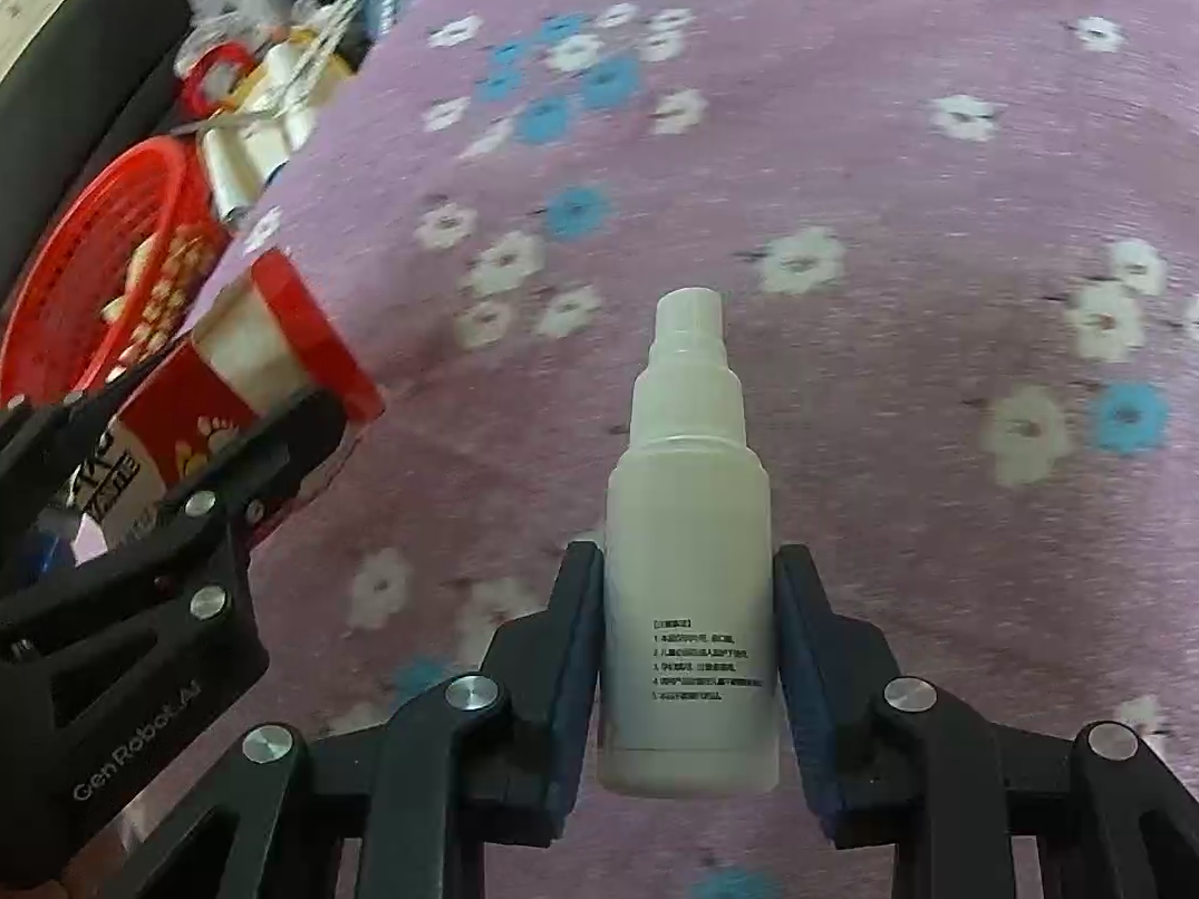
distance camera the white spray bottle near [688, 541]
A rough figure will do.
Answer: Close to 11 cm.
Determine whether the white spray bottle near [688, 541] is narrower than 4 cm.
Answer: Yes
